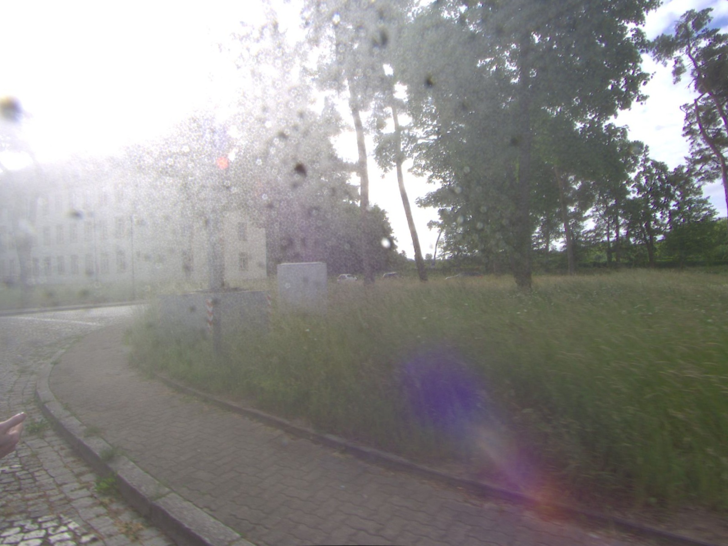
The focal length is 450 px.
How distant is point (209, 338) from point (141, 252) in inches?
1710

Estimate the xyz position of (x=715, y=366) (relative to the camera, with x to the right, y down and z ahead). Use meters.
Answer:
(2.42, 0.62, 3.14)

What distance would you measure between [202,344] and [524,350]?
439cm

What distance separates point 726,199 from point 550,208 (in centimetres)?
3218

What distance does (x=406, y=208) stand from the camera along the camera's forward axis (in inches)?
1304

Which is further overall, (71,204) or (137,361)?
(71,204)

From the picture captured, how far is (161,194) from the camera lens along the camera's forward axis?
4468 cm

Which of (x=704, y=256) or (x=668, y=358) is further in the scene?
(x=704, y=256)

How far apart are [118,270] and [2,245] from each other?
2662 cm

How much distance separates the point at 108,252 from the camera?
156 feet

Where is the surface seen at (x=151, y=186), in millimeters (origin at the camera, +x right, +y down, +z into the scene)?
(-21051, -8245, 43822)

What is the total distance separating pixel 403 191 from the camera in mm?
33389

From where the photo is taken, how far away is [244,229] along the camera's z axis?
55.0m

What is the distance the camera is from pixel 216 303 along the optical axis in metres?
6.07

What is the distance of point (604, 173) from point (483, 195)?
175 inches

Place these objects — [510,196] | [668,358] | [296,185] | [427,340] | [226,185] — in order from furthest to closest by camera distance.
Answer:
1. [510,196]
2. [296,185]
3. [226,185]
4. [427,340]
5. [668,358]

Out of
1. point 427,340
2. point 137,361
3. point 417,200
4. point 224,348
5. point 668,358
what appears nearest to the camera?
point 668,358

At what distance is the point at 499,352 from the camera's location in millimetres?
4112

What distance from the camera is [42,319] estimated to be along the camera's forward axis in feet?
53.6

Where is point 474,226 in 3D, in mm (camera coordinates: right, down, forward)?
(4373, -1760, 17865)

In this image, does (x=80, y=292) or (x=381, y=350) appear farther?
(x=80, y=292)

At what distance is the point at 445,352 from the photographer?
15.0 feet

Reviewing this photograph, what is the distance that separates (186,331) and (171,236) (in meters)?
42.4
